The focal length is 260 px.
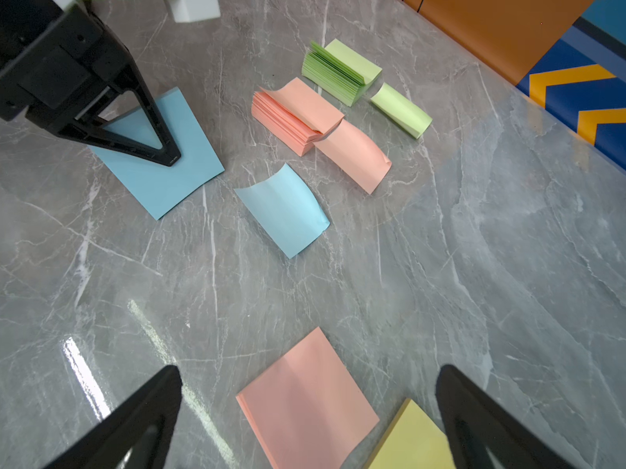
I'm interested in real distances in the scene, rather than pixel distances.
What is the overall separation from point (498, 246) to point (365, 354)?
7.13 inches

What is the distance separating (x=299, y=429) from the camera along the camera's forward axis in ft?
0.60

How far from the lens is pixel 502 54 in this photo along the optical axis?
1.331ft

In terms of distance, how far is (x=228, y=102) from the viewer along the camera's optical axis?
11.70 inches

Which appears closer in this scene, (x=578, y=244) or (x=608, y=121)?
(x=578, y=244)

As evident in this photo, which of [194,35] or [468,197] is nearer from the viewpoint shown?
[468,197]

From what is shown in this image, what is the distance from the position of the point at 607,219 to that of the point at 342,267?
1.085 feet

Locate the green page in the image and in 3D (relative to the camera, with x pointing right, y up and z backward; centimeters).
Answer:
(402,109), at (10.6, 13.9, -31.2)

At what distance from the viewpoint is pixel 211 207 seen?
24.8 centimetres

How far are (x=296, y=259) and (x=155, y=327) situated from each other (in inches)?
4.87

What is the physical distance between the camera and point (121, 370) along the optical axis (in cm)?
19.2

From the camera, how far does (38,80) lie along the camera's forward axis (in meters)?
0.14

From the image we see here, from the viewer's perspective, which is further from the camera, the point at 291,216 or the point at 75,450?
the point at 291,216

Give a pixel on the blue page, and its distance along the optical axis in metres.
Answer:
(283,209), 0.254 metres

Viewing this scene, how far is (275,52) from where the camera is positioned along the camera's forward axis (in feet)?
1.11

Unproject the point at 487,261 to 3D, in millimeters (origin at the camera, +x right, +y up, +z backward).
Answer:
(177, -25, -271)

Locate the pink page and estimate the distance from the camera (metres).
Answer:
(354, 156), 0.295 metres

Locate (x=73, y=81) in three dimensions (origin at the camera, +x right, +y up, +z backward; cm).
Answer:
(-13.8, 8.2, -14.7)

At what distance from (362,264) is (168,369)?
7.35 inches

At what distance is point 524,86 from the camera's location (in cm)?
40.9
